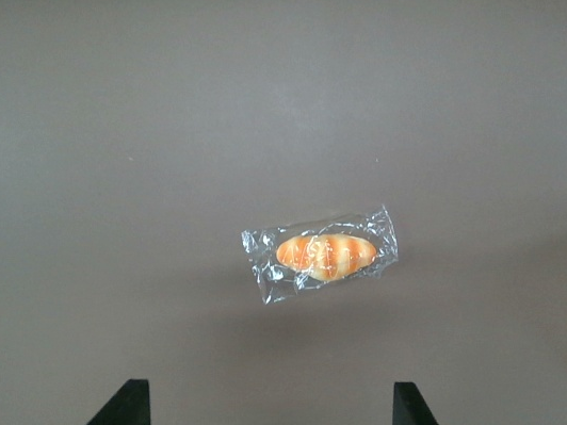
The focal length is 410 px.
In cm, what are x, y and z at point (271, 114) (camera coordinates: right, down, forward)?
(-1.6, -12.9, 55.3)

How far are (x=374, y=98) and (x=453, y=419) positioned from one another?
18.53 inches

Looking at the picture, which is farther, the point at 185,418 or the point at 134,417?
the point at 185,418

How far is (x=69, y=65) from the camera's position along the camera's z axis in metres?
0.558

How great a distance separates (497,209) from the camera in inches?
21.77

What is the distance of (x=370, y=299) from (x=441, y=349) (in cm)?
12.8

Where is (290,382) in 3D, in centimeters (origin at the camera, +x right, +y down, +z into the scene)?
(1.0, 24.6, 58.2)

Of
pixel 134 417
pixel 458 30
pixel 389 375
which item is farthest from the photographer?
pixel 389 375

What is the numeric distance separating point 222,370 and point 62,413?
24.8 centimetres

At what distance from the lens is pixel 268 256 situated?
562mm

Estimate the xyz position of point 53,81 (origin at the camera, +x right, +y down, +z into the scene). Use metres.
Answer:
(-0.301, -0.171, 0.561)

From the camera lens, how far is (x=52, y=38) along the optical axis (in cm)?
55.5

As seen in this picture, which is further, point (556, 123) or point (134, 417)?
point (556, 123)

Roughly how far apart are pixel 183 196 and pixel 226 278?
12.6cm

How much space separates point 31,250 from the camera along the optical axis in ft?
1.915

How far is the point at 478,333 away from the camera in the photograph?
56.8 cm

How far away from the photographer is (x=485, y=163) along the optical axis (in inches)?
21.58

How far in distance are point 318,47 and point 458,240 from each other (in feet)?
1.047

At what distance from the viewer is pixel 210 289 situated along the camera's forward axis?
0.577 metres

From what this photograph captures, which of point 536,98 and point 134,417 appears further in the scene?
point 536,98

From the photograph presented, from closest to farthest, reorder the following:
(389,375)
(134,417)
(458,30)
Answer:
(134,417)
(458,30)
(389,375)

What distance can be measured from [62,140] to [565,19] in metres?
0.675

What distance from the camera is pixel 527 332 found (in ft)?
1.855
